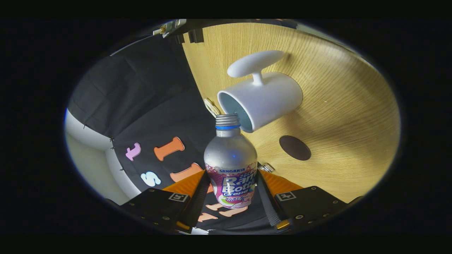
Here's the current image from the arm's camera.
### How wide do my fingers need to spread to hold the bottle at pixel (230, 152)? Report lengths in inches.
2.1 in.

